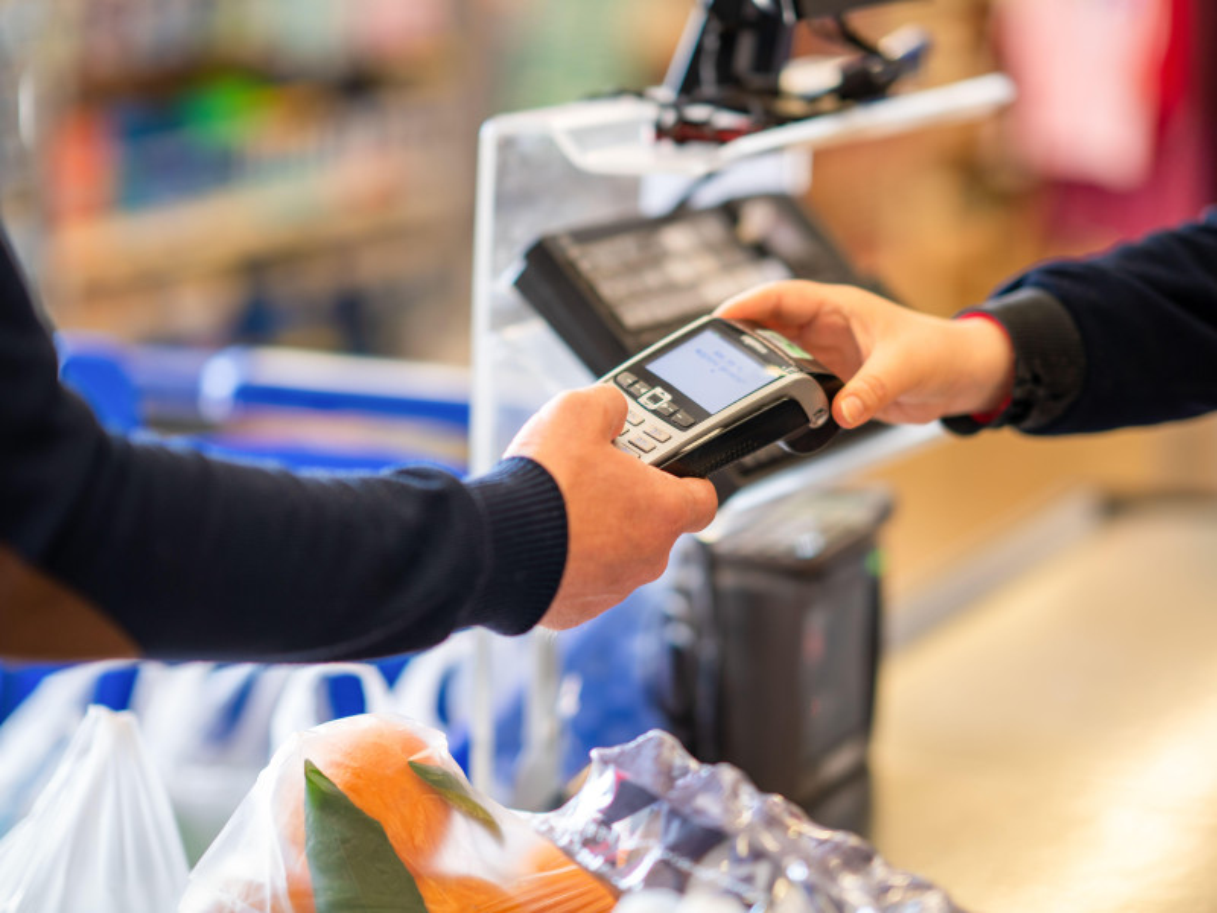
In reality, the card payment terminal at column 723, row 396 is 7.3 cm wide.
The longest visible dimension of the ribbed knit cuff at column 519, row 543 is 7.9 cm.
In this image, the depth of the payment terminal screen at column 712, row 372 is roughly 110.5 cm.
